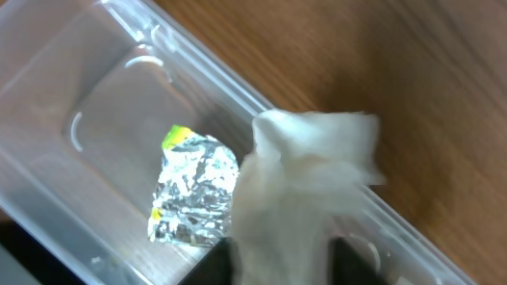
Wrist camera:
The range from the camera to the wrapper seen at (190, 220) is 212 mm.
The lateral offset of the wrapper seen at (190, 220) from the gripper fingertips is 59 mm left.
